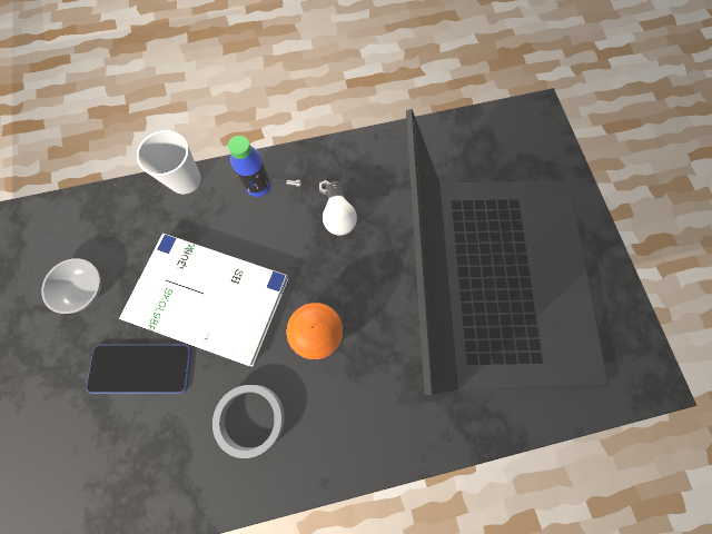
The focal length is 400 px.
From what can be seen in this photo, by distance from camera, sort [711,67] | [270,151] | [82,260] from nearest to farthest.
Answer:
[82,260], [270,151], [711,67]

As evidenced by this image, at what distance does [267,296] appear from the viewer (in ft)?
1.980

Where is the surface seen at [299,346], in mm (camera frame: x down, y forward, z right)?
(108, 540, -76)

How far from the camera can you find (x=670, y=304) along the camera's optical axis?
126.8 cm

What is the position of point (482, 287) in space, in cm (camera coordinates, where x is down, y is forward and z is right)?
(3.2, 61.5, 19.5)

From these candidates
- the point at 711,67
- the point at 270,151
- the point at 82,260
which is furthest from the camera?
the point at 711,67

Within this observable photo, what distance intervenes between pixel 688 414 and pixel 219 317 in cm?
136.6

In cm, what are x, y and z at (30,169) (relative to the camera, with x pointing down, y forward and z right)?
(-34.1, 139.6, -113.9)

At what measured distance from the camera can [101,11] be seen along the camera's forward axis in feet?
5.231

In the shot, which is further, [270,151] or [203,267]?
[270,151]

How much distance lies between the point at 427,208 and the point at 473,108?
32.8cm

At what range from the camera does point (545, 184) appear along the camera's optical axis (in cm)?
66.6

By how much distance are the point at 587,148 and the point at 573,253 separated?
1.012m

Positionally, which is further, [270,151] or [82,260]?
[270,151]

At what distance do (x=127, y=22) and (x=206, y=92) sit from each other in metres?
0.479

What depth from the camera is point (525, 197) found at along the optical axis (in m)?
0.659

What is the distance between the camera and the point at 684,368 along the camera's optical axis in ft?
3.979

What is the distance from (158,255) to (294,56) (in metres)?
1.213

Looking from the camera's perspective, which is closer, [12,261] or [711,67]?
[12,261]

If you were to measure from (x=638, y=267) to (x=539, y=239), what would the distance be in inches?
36.01

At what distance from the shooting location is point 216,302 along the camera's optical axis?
60.1 cm

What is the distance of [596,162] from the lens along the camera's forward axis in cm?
140.9

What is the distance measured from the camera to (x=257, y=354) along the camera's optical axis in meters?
0.598
